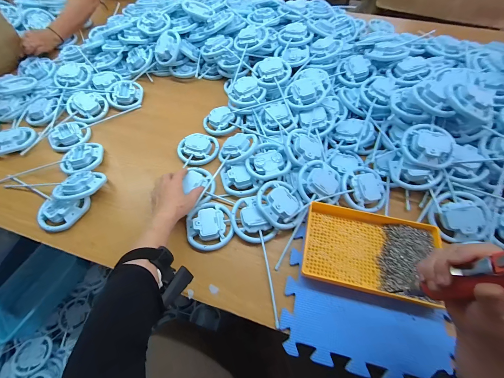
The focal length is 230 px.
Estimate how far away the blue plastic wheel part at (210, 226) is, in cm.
48.6
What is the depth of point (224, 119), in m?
0.627
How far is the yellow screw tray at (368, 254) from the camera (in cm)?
44.9
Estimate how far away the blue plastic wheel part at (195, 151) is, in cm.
59.3
